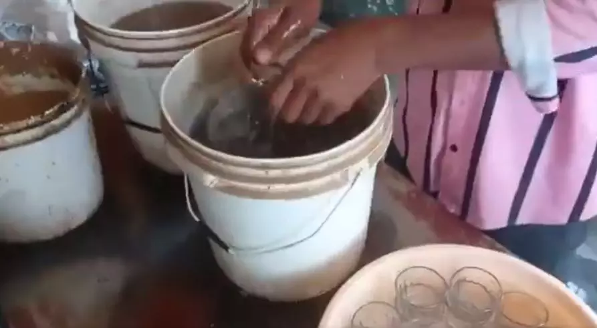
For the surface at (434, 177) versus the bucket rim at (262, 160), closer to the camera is the bucket rim at (262, 160).
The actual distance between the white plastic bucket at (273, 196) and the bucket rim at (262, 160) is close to 0.04 meters.
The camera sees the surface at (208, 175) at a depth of 1.28 meters.
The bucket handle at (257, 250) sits 1.35 meters from the camera.
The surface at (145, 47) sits 1.50 meters from the camera.
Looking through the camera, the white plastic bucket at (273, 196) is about 1.27 meters away.
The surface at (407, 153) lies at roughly 1.73 meters from the camera.
